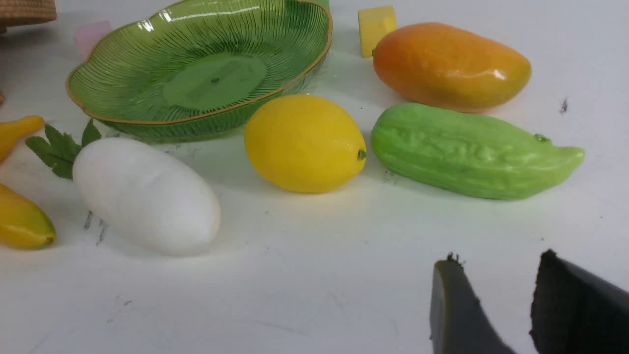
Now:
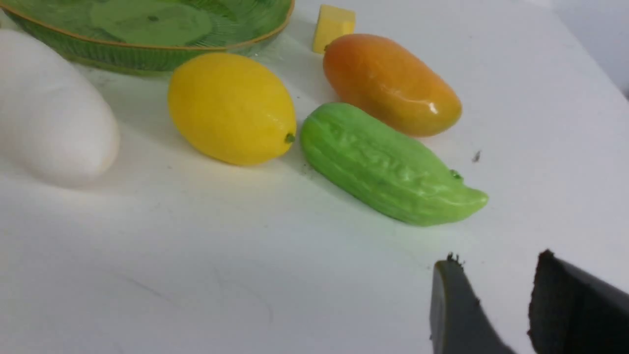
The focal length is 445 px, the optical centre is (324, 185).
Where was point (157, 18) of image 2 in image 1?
[219, 79]
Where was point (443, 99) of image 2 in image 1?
[506, 62]
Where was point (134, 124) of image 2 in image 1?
[226, 183]
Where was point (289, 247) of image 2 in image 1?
[391, 257]
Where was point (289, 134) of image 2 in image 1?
[360, 151]
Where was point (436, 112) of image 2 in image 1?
[503, 77]
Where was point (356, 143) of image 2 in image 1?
[426, 139]
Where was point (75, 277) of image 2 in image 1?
[216, 332]
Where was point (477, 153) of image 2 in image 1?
[564, 102]
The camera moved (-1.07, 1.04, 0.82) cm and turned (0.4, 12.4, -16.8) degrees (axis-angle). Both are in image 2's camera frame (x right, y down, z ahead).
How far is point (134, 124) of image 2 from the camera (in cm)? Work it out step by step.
Match in image 1: (226, 183)
Lens distortion: small
Corrected for the turn = (226, 183) rotated by (-0.4, -12.4, 16.8) degrees = (125, 141)
Disparity in y = 141 - 124 = 17 px
Pixels from centre = 141 - 185 = -44 px
Depth = (focal length · move down - pixels from centre · move ahead) / disparity = (445 · 1.04 - (-44) · 0.82) / 17 = (462.8 - (-36.08)) / 17 = 498.88 / 17 = 29.3 cm
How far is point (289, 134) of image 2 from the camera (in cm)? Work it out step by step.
Match in image 1: (360, 151)
Lens distortion: small
Corrected for the turn = (360, 151) rotated by (-0.4, -12.4, 16.8) degrees = (273, 152)
Disparity in y = 152 - 134 = 18 px
Pixels from centre = 152 - 185 = -33 px
Depth = (focal length · move down - pixels from centre · move ahead) / disparity = (445 · 1.04 - (-33) · 0.82) / 18 = (462.8 - (-27.06)) / 18 = 489.86 / 18 = 27.2 cm
